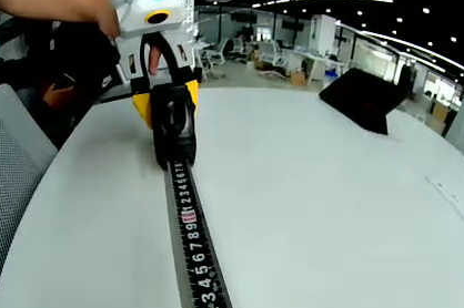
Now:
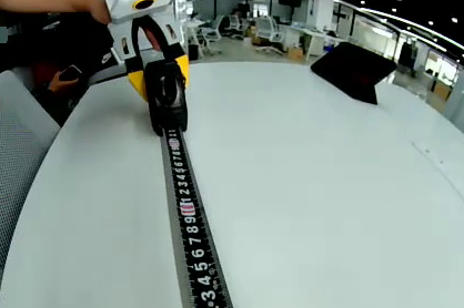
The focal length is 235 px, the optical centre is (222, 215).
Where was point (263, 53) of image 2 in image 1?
[266, 78]
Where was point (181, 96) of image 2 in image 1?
[190, 126]
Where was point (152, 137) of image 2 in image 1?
[156, 169]
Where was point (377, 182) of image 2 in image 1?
[395, 222]
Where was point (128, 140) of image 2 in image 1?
[131, 169]
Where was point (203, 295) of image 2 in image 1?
moved
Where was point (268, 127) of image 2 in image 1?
[281, 162]
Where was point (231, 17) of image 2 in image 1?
[235, 40]
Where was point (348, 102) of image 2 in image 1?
[358, 132]
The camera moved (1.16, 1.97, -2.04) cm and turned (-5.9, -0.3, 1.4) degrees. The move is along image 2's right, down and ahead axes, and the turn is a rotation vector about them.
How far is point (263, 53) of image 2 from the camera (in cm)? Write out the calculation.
In image 1: (266, 78)
Lens distortion: too large to triangulate
Depth ≈ 332.7 cm
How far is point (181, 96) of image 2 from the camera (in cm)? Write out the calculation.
In image 1: (190, 126)
Lens distortion: too large to triangulate
Depth ≈ 24.4 cm
